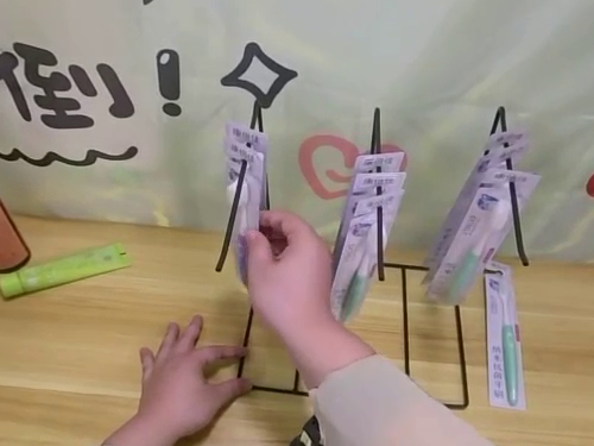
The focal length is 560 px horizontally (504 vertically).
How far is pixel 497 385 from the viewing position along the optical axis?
613mm

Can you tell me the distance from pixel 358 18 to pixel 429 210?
0.281 meters

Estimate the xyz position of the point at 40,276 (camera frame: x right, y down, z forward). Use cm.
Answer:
(-30.9, 7.2, 67.7)

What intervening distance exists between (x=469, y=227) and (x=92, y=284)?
45.7 cm

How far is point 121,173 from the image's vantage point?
0.672 m

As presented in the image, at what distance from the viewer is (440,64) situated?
0.519m

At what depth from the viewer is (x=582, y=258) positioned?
74.6 centimetres

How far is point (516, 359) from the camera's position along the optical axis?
0.633m

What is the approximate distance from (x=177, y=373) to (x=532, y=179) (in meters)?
0.384

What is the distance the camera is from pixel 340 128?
0.590 meters

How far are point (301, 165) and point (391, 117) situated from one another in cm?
11.7

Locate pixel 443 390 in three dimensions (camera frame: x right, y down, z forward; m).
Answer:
(0.165, 0.208, 0.607)

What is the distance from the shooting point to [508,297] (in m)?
0.695

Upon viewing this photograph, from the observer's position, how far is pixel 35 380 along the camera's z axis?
592 millimetres

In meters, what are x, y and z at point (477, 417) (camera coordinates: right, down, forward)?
(0.199, 0.237, 0.593)

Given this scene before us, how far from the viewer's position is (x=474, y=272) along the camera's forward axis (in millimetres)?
535

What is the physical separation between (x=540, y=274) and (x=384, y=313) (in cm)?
23.6

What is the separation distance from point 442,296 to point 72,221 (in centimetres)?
50.8
